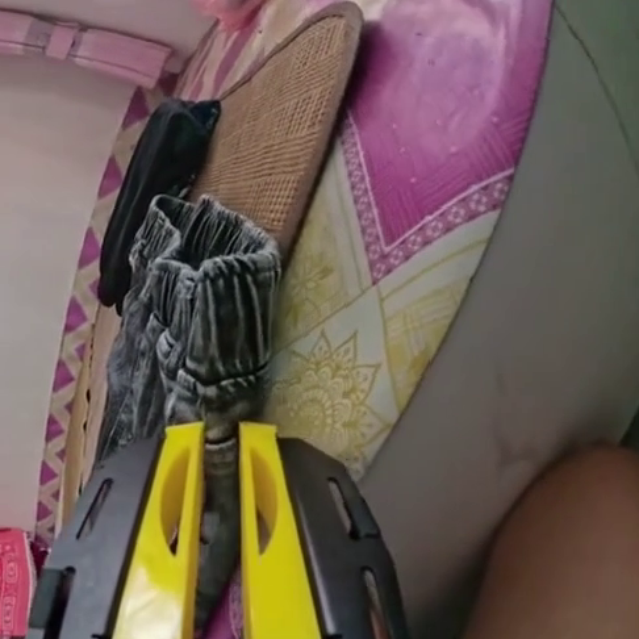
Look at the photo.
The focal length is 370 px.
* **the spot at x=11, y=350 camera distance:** 1.66 metres
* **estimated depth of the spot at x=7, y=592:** 1.43 metres
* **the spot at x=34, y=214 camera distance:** 1.59 metres
